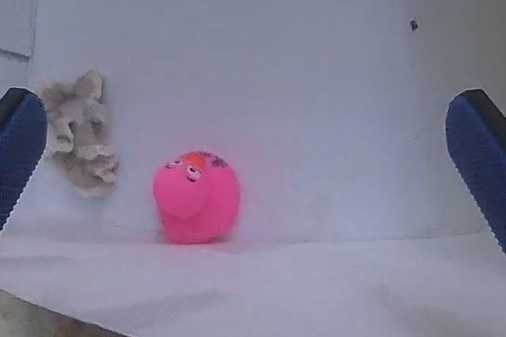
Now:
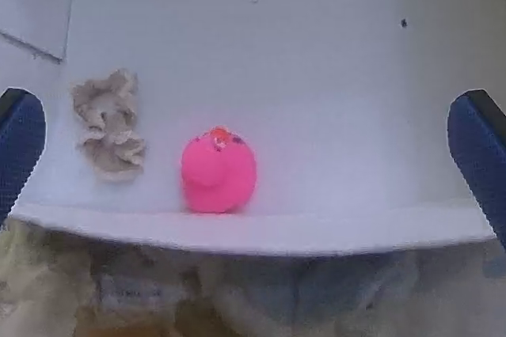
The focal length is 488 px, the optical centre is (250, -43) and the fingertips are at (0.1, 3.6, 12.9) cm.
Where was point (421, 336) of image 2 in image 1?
out of view
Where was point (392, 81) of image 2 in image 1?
[397, 91]
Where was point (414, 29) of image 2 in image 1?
[425, 30]
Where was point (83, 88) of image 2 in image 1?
[51, 92]
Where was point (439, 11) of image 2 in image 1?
[455, 7]
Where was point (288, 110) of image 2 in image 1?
[276, 124]
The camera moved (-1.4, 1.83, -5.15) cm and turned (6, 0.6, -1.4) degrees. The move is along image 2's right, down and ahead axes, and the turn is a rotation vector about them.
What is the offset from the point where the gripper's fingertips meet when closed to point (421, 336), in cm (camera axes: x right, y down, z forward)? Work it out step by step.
In image 1: out of view, so can't triangulate
Depth ≈ 17.4 cm
Right of the camera ≈ 8.4 cm
Down from the camera ≈ 18.6 cm
Offset = (right, down, depth) - fingertips = (8.4, 18.6, 17.4) - (0.1, 3.6, 12.9) = (8.3, 15.0, 4.5) cm
Would closing now pinch that exact spot? no
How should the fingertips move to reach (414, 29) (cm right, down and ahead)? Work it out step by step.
In image 1: (425, 30)
Lens distortion: noticeable, but triangulation still works here
Without the rotation = (425, 30) rotated by (-6, -0.6, 1.4) degrees = (421, 87)
Parallax in y = 87 - 29 = 58 px
Pixels from centre = 87 - (-43) = 130 px
Depth = (focal length * move down - pixels from centre * move ahead) / parallax = (488 * 1.83 - 130 * (-5.15)) / 58 = (893.04 - (-669.5)) / 58 = 1562.54 / 58 = 26.9 cm
Right of the camera ≈ 9.5 cm
Down from the camera ≈ 4.2 cm
Offset = (right, down, depth) - fingertips = (9.5, 4.2, 26.9) - (0.1, 3.6, 12.9) = (9.4, 0.6, 14.0) cm
Would closing now pinch that exact spot? no
